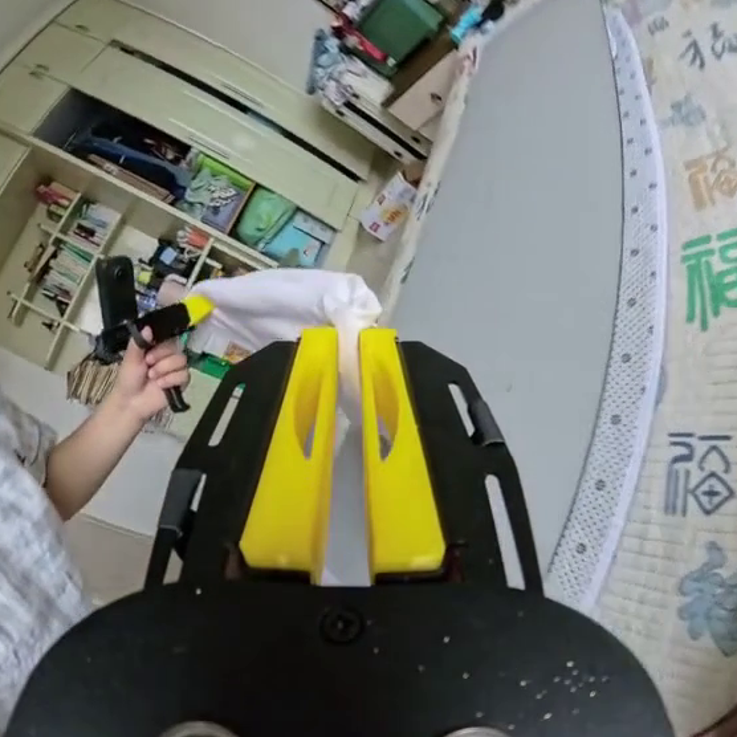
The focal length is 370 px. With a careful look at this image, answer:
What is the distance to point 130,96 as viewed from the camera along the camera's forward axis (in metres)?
2.301

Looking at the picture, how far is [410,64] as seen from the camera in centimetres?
197.6

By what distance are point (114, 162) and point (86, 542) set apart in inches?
129.32

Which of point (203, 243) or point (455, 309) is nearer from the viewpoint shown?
point (455, 309)

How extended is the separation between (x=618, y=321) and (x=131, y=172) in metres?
3.379

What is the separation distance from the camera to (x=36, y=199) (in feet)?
8.443

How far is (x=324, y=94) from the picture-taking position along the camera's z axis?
7.416 feet

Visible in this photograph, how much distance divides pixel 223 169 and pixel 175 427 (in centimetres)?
220.0

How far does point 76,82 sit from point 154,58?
0.754 meters

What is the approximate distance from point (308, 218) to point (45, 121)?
260.1cm

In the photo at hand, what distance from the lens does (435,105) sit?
1957 mm

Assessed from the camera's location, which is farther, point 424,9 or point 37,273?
point 37,273

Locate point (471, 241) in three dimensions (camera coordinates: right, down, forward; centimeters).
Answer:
(23.6, -28.5, 80.5)

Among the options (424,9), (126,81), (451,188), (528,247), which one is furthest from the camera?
(126,81)

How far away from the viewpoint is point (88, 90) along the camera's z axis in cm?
212.0

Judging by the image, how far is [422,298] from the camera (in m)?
0.884

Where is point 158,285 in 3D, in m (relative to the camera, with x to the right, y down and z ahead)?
(-1.794, -0.689, 2.841)

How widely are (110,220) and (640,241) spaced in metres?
3.864

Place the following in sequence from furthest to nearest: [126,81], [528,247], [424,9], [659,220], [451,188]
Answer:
[126,81]
[424,9]
[451,188]
[528,247]
[659,220]

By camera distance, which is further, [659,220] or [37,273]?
[37,273]

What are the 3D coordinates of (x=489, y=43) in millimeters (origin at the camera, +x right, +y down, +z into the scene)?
(542, -1371, 1182)

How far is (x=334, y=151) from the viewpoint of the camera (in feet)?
10.286

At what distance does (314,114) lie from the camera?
9.842 ft
